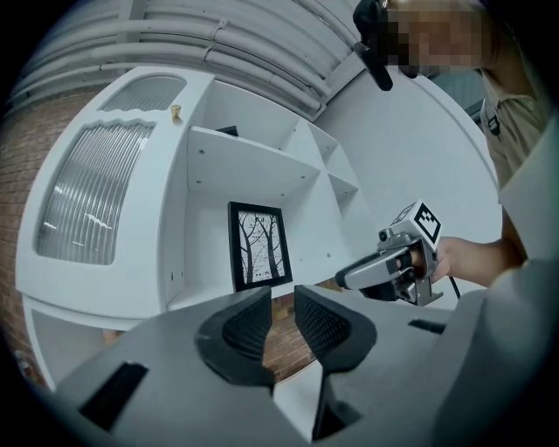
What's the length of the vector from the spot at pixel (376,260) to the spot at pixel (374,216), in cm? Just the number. 80.9
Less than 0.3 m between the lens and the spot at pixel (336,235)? No.
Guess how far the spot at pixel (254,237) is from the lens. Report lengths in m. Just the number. 0.226
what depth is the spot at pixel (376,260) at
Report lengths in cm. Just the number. 15.5
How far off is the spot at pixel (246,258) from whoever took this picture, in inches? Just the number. 8.0
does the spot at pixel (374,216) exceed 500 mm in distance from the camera Yes.
